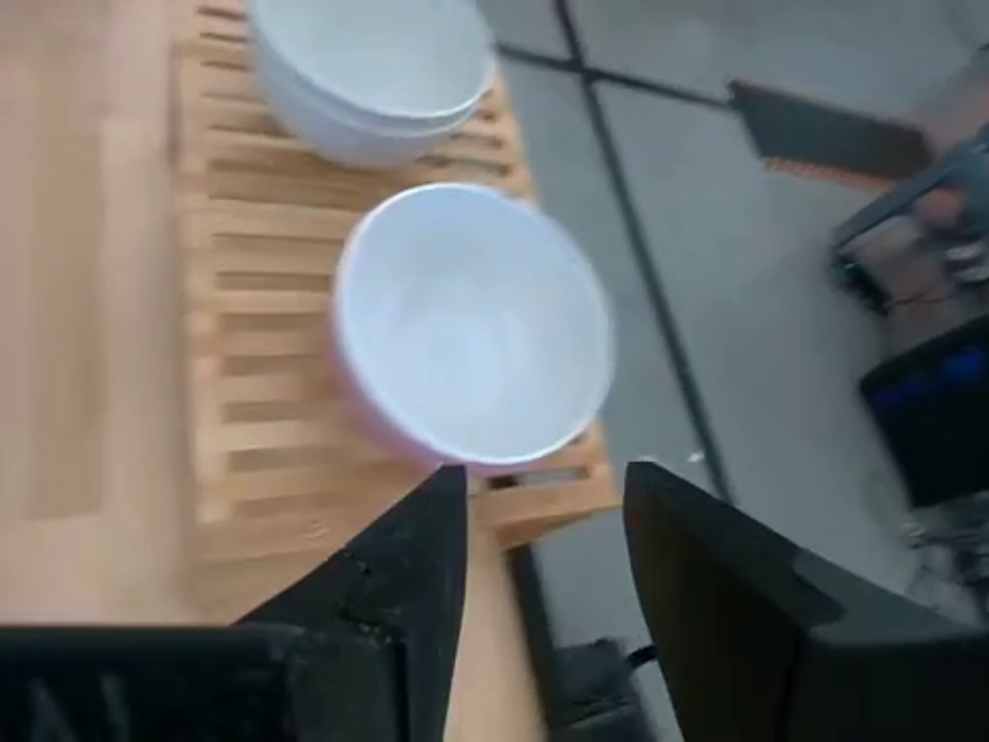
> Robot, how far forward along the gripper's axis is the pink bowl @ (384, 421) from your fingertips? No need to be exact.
~18 centimetres
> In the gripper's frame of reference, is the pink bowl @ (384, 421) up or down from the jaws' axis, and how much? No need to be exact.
Down: 7 centimetres
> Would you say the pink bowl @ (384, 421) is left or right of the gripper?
Left
